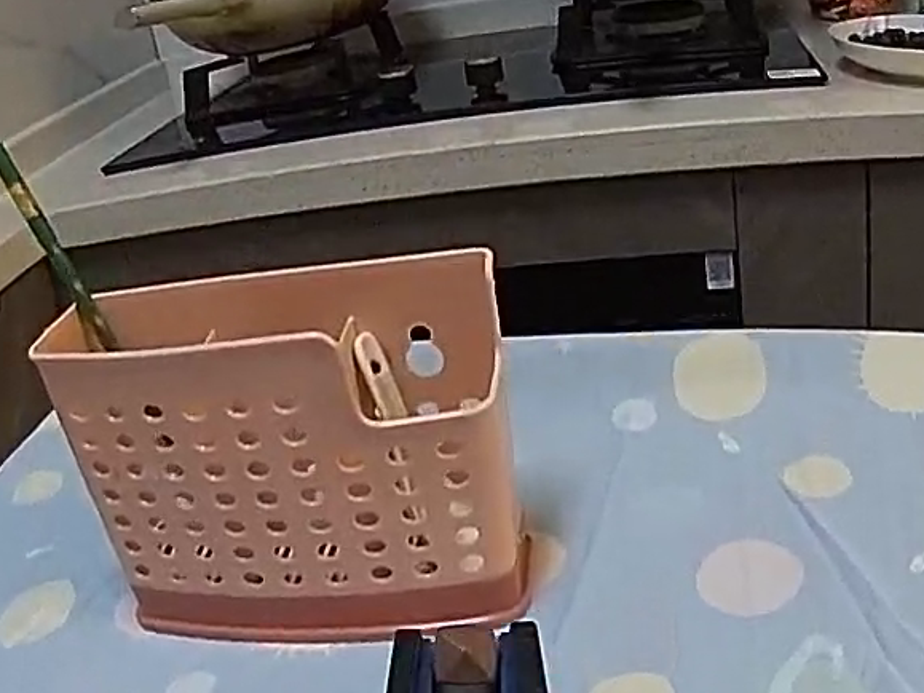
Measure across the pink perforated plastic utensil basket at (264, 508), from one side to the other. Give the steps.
Real size ≈ 15.9 cm
Opposite edges: (257, 273), (300, 639)
Apparent size = √((300 − 257)² + (639 − 273)²) = 369 px
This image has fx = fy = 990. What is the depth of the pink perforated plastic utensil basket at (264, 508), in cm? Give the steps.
Depth = focal length × real size / apparent size = 990 × 15.9 / 369 = 42.7 cm
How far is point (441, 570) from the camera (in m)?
0.403
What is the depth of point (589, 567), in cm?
43.5
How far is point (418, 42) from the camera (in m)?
1.303
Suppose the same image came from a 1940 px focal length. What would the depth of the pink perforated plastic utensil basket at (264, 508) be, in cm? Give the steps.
Depth = focal length × real size / apparent size = 1940 × 15.9 / 369 = 83.6 cm
